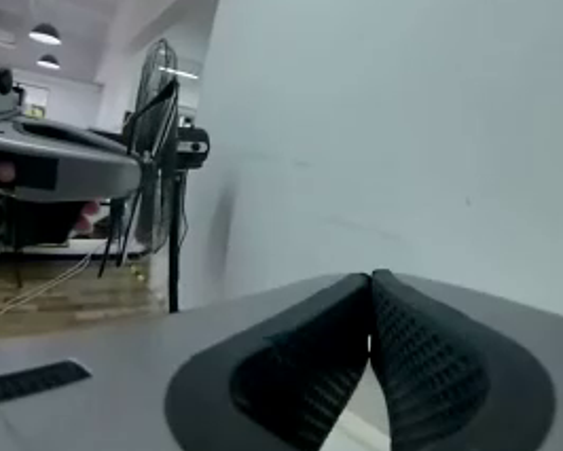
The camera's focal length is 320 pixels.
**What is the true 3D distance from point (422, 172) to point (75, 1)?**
7.341 meters

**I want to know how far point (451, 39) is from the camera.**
0.600 meters

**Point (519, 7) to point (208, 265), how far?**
1.636 meters

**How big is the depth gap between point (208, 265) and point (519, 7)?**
1.224 meters

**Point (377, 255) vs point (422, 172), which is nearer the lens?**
point (422, 172)

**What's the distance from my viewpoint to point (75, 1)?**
4.978 meters

